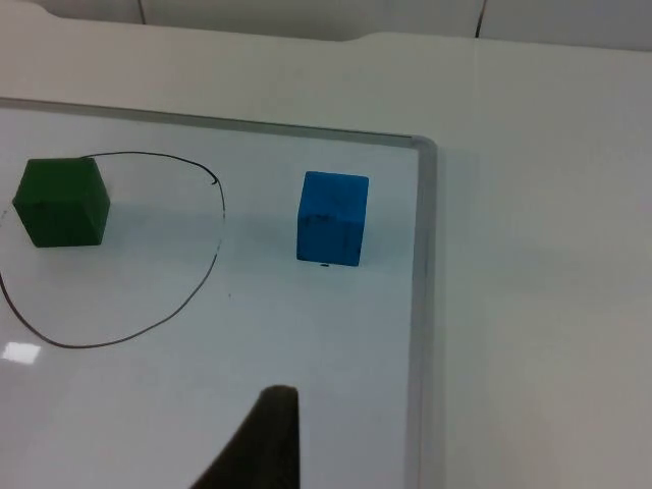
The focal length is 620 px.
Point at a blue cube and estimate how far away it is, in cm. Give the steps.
Position in the image: (332, 218)
Endpoints: (327, 264), (335, 173)
Size in pixels = sqrt((335 - 327)^2 + (264 - 173)^2) = 91 px
Real size: about 7.0 cm
Distance from the camera = focal length * real size / size in pixels = 620 * 7.0 / 91 = 47.7 cm
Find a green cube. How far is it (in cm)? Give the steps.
Position in the image: (64, 201)
Endpoints: (59, 158), (62, 245)
Size in pixels = sqrt((62 - 59)^2 + (245 - 158)^2) = 87 px
Real size: about 6.7 cm
Distance from the camera = focal length * real size / size in pixels = 620 * 6.7 / 87 = 47.7 cm
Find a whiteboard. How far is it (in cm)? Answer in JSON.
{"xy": [307, 357], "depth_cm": 42.7}
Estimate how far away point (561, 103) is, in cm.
62.9
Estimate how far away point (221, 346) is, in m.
0.431
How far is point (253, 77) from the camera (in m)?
0.649
